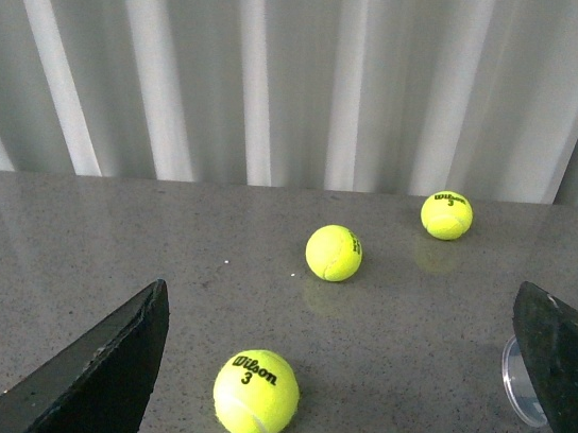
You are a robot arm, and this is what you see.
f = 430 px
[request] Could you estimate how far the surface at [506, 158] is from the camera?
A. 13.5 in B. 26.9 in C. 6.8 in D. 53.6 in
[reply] B. 26.9 in
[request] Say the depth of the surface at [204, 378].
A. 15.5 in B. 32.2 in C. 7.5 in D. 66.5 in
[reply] A. 15.5 in
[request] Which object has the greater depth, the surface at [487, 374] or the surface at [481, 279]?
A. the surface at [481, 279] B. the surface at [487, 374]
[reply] A. the surface at [481, 279]
